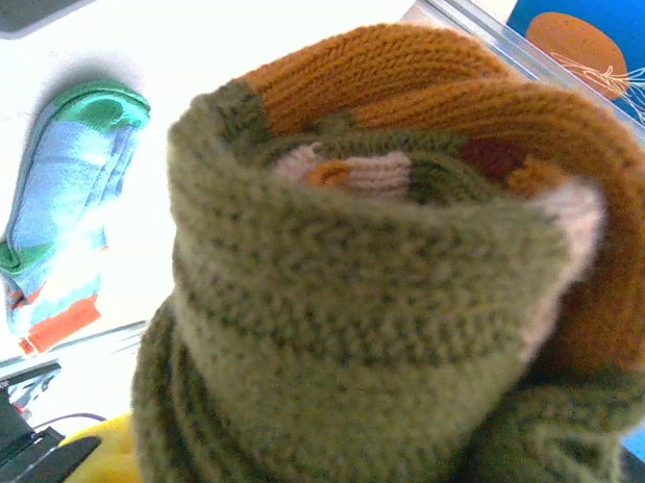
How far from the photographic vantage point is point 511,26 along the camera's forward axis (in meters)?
0.596

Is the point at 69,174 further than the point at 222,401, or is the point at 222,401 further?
the point at 69,174

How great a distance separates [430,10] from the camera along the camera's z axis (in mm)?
646

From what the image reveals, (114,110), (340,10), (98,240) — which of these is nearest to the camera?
(114,110)

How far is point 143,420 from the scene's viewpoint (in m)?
0.066

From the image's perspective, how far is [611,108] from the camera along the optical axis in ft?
1.899

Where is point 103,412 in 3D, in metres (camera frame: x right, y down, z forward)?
(-0.403, 0.316, 0.754)

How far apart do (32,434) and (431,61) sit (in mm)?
545

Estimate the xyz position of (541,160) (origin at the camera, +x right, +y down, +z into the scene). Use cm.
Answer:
(3.8, -1.4, 7.0)

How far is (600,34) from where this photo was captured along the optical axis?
0.497 m

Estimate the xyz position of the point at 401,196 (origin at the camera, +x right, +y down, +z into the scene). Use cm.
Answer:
(1.4, -0.8, 7.4)

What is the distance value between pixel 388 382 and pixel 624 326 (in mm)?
40

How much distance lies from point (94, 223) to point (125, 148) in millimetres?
86

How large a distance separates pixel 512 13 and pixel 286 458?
68.2cm

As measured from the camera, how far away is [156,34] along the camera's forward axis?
283mm

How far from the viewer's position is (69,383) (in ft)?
2.007

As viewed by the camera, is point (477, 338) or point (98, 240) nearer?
point (477, 338)

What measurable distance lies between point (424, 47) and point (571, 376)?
6.3 centimetres

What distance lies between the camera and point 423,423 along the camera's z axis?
0.190 ft

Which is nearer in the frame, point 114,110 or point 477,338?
point 477,338

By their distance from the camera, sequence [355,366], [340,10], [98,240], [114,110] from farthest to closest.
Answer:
[340,10]
[98,240]
[114,110]
[355,366]

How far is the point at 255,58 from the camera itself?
395mm

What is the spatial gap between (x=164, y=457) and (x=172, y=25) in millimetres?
304
